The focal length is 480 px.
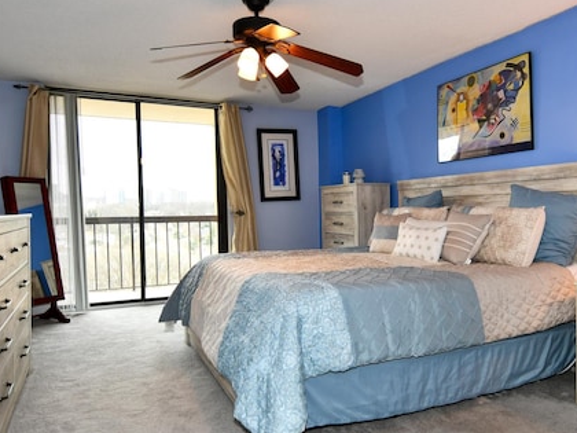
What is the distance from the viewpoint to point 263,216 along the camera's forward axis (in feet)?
19.4

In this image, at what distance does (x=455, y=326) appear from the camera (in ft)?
7.49

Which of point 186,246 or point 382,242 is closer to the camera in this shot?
point 382,242

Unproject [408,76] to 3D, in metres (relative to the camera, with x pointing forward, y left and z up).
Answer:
(4.73, -1.18, 1.36)

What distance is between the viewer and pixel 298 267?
2.83m

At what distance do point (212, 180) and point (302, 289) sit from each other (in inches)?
157

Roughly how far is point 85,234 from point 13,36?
83.0 inches

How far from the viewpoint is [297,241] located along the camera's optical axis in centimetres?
608

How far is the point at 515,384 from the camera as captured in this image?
2576 mm

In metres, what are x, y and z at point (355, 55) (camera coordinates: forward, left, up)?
(4.09, -0.56, 1.34)

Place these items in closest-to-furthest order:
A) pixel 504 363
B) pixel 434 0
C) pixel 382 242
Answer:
pixel 504 363, pixel 434 0, pixel 382 242

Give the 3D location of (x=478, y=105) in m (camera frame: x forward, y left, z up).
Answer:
(3.87, -1.54, 0.89)

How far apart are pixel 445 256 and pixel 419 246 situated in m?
0.19

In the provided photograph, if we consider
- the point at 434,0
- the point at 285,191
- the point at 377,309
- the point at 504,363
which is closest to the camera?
the point at 377,309

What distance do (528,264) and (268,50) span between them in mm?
2007

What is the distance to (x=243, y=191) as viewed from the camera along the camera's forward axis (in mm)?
5648

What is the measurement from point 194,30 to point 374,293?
242 centimetres

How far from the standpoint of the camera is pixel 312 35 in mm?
3655

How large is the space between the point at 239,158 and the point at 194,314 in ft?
9.16

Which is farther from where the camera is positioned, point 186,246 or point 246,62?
point 186,246

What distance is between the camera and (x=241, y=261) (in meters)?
3.15

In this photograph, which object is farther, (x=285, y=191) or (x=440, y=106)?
(x=285, y=191)

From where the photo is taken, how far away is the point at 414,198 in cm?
428
